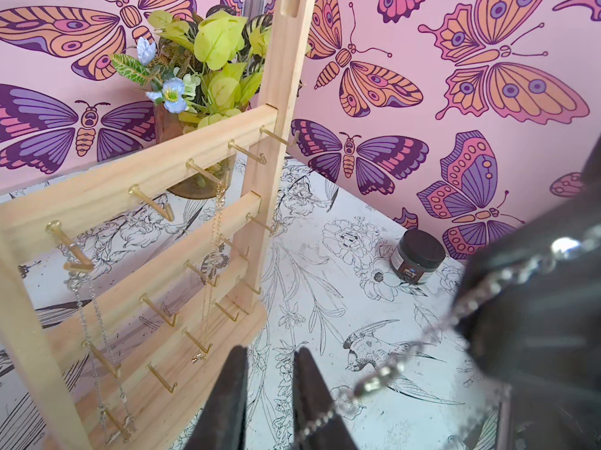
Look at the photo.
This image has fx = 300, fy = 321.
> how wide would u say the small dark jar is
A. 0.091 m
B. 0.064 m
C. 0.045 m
A
